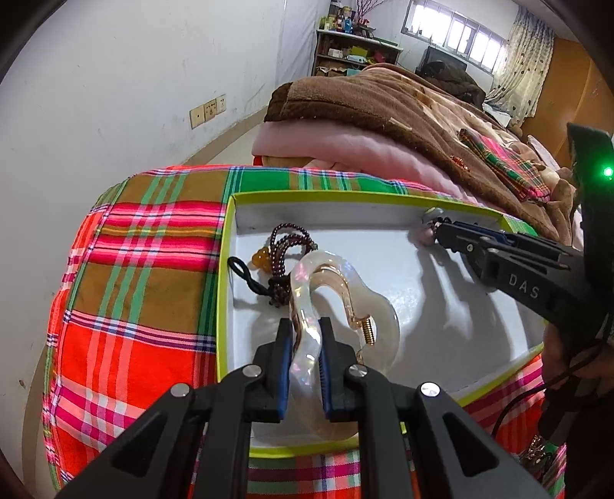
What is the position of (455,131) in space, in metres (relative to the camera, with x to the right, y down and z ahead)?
(0.460, -0.404, 0.525)

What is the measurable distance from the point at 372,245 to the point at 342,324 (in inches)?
2.73

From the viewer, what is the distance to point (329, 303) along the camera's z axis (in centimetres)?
14.8

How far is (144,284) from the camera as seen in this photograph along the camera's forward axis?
5.32 inches

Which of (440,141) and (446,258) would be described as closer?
(446,258)

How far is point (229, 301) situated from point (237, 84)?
1.244 metres

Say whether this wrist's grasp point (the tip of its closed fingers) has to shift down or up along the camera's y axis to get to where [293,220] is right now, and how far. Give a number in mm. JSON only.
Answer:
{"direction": "up", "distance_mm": 67}

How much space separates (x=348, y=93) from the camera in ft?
1.055

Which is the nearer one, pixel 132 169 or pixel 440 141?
pixel 440 141

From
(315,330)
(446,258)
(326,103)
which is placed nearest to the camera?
(315,330)

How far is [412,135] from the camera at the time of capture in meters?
0.306

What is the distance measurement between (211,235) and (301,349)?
0.369ft

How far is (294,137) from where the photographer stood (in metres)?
0.340

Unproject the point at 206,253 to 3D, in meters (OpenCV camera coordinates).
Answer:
(-0.068, -0.008, 0.156)

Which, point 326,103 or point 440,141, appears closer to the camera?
point 326,103

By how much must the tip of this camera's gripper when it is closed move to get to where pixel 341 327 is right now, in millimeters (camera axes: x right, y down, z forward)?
(23, 4, 10)

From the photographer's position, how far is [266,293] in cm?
13.6

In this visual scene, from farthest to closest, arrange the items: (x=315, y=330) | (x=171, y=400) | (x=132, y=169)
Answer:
1. (x=132, y=169)
2. (x=315, y=330)
3. (x=171, y=400)

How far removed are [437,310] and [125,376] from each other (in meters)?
0.215

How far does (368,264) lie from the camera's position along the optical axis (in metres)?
0.168

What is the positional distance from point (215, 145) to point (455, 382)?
122.2 cm

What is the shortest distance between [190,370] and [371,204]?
0.550 feet

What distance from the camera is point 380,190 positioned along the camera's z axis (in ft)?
0.699

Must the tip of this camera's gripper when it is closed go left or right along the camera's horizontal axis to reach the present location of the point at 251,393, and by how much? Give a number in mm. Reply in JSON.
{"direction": "left", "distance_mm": 17}

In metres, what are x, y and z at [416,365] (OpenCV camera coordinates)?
(0.072, 0.065, 0.130)

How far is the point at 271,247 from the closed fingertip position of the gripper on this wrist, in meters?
0.056

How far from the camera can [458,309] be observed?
0.156 metres
